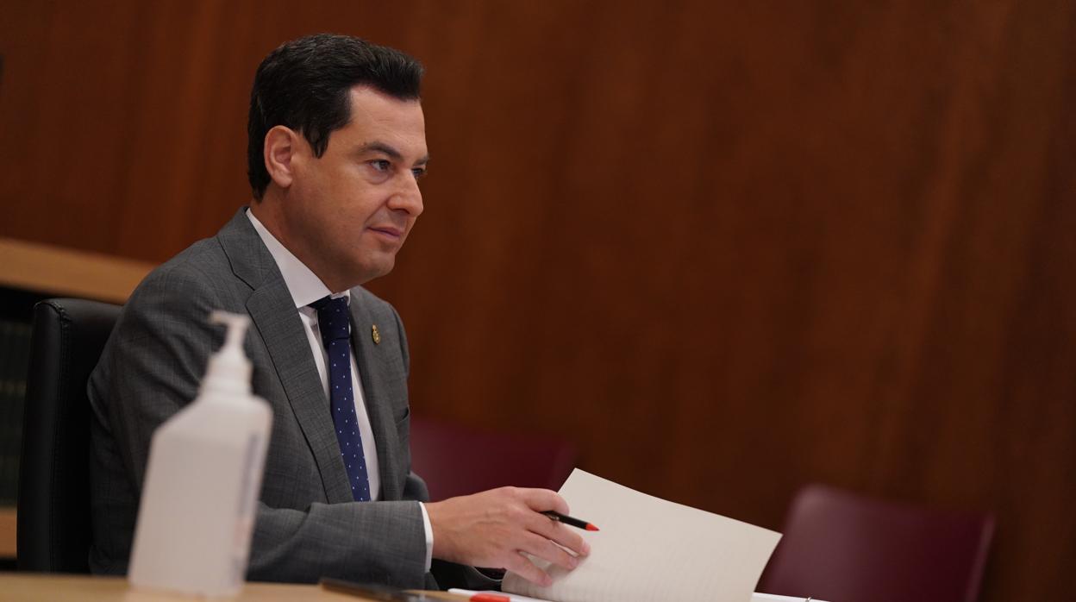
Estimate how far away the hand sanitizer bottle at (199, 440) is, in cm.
441.6
